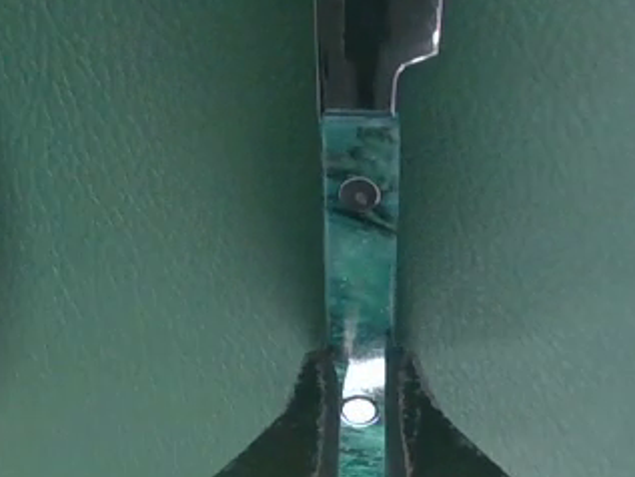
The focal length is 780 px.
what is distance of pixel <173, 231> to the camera It's 5.6 inches away.
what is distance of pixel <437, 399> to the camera It's 6.1 inches away.
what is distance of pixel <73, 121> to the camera It's 5.3 inches away.
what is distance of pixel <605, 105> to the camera It's 4.6 inches away.
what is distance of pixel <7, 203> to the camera It's 5.7 inches away.
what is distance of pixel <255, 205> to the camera It's 5.4 inches away.
